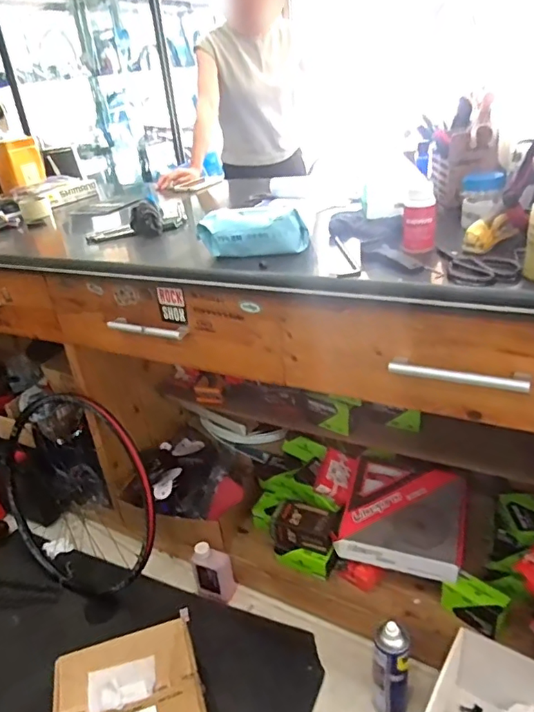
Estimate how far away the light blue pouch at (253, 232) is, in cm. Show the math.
Edge pixels: (197, 235), (307, 227)
Physical span ≈ 18.6 cm
Span in the image = sqrt((307 - 197)^2 + (235 - 227)^2) = 110 px
Focal length ≈ 520 px
Depth = focal length * physical span / span in the image = 520 * 18.6 / 110 = 87.9 cm
